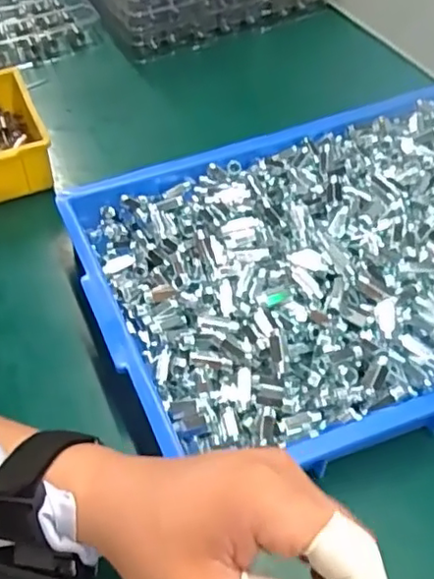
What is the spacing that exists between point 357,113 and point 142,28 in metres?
0.292

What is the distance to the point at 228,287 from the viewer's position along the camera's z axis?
0.413 metres

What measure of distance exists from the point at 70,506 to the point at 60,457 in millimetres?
28

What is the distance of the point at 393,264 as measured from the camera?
41.6cm

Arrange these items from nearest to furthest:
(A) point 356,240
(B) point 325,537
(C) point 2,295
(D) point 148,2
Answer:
(B) point 325,537 < (A) point 356,240 < (C) point 2,295 < (D) point 148,2

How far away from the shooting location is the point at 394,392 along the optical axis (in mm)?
374

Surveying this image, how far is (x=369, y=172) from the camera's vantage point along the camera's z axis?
1.653 feet

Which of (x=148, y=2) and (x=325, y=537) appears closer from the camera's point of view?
(x=325, y=537)

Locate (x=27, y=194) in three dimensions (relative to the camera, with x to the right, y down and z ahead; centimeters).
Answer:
(-18.1, -8.9, 56.1)

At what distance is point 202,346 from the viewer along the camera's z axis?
0.392 m

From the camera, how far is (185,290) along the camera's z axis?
0.416 metres

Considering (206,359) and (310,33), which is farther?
(310,33)

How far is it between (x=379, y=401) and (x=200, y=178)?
0.250m

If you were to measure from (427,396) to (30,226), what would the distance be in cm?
38.1

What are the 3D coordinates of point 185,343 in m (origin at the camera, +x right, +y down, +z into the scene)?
(-0.022, 0.036, 0.392)

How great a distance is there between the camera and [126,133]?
665 mm

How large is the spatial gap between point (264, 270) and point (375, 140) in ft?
0.677

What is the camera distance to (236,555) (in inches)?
9.70

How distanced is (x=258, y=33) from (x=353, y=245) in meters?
0.458

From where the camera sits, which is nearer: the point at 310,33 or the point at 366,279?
the point at 366,279

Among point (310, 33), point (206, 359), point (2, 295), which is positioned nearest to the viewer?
point (206, 359)

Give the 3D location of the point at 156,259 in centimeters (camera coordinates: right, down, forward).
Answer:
(-4.6, -2.1, 44.5)

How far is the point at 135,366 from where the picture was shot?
38.2 centimetres
